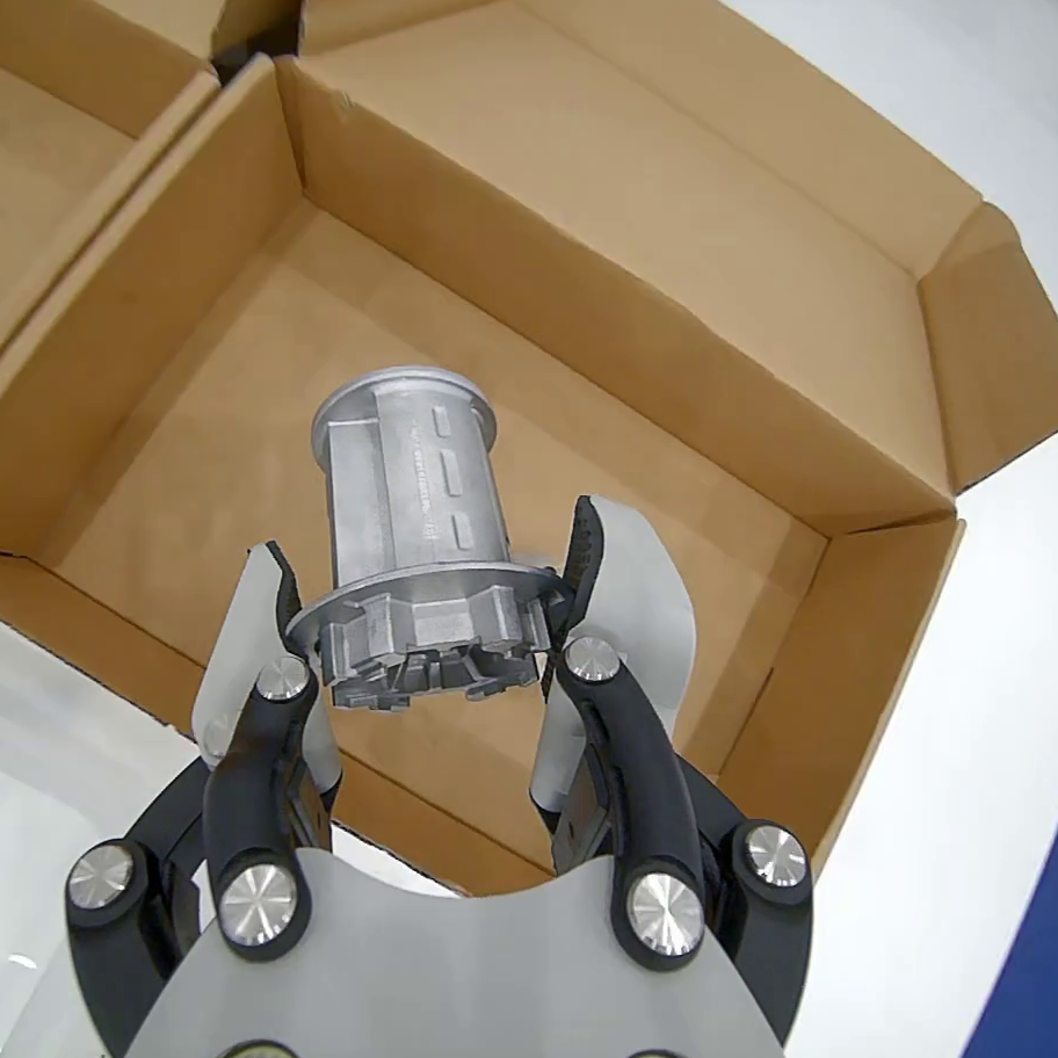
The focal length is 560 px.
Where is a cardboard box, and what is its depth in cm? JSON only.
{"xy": [723, 305], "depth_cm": 23.3}
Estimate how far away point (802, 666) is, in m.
0.257
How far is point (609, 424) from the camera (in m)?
0.273
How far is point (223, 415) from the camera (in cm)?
23.4
